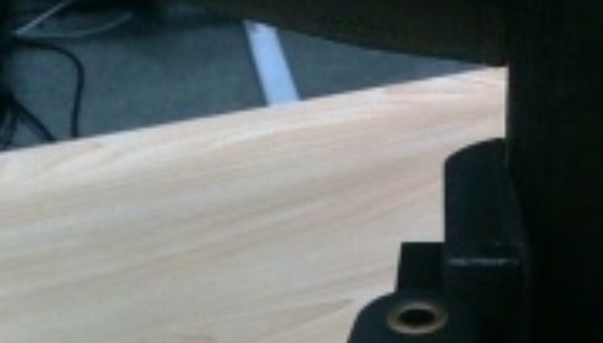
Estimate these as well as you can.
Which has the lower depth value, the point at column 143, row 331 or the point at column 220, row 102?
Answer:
The point at column 143, row 331.
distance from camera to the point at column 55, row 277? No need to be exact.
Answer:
17 inches.
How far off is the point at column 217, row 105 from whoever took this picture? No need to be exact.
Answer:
65 inches.
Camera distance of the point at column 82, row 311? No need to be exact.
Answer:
16 inches.
